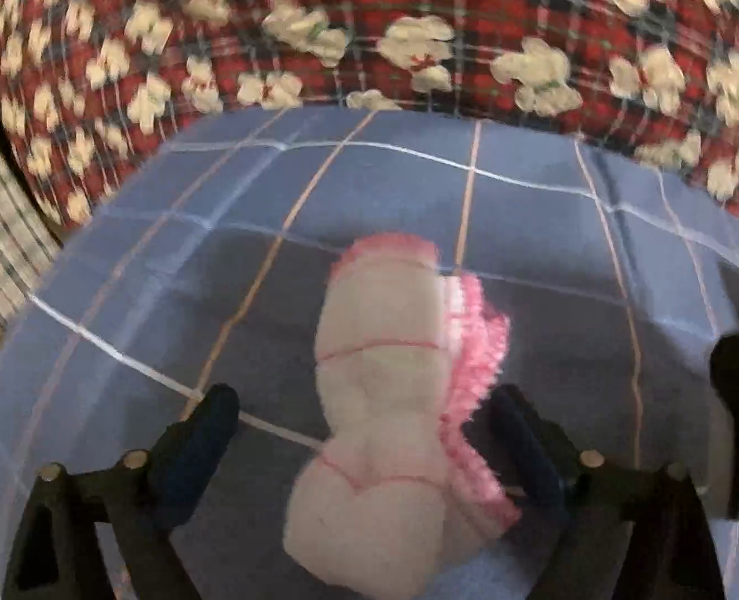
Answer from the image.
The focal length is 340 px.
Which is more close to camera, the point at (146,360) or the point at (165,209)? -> The point at (146,360).
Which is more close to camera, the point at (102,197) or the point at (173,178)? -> The point at (173,178).
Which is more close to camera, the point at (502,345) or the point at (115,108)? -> The point at (502,345).
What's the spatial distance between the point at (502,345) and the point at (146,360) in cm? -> 14.4 cm.
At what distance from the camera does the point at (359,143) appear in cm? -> 22.6 cm.
